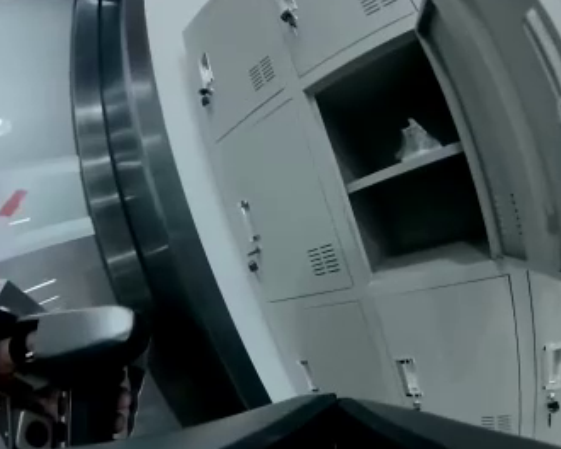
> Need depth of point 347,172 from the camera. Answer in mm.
641mm
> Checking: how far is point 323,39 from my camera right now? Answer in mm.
484mm
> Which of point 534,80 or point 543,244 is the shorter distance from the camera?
Point 534,80
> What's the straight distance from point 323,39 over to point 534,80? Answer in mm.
423mm
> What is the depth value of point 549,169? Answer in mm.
177mm
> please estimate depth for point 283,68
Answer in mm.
553mm
